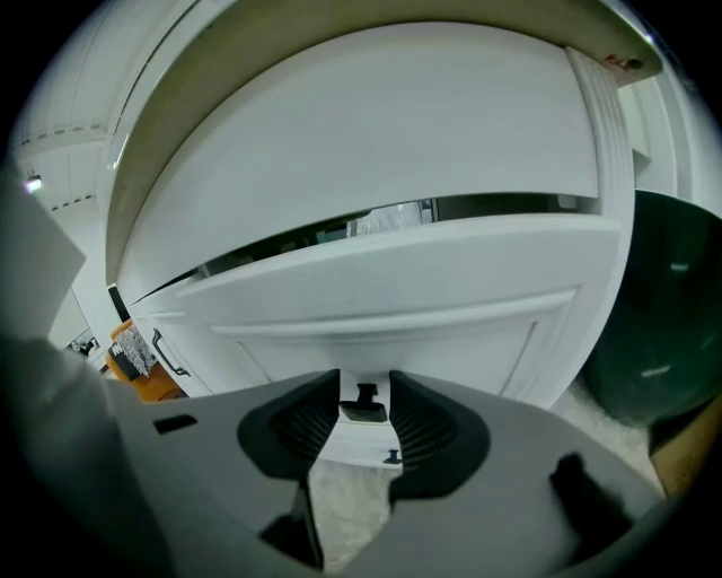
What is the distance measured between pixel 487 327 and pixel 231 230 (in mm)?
157

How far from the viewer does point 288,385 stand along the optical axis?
0.08 meters

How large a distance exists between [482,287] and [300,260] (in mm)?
90

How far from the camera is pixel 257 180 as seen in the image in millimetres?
64

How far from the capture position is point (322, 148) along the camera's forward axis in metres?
0.06

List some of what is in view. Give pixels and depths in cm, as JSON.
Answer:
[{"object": "drawer", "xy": [452, 288], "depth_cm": 7.5}, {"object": "handle", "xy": [363, 410], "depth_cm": 10.7}]

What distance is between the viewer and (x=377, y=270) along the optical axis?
0.08 metres

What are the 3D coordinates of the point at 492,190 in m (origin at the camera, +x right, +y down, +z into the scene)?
(0.050, -0.038, 0.051)

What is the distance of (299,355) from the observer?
114 millimetres

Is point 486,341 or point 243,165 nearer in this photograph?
point 243,165

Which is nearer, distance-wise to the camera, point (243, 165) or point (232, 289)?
point (243, 165)

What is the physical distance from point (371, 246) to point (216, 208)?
92 millimetres

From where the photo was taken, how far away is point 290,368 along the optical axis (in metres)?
0.12

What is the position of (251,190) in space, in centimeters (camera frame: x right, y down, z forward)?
(-5.5, -4.8, 6.7)

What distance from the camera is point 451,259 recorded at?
0.07 meters

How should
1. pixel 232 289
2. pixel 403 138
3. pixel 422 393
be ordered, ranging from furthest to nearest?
pixel 232 289 > pixel 422 393 > pixel 403 138

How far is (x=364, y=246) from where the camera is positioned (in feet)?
0.25

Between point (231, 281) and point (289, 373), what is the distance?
0.272 feet
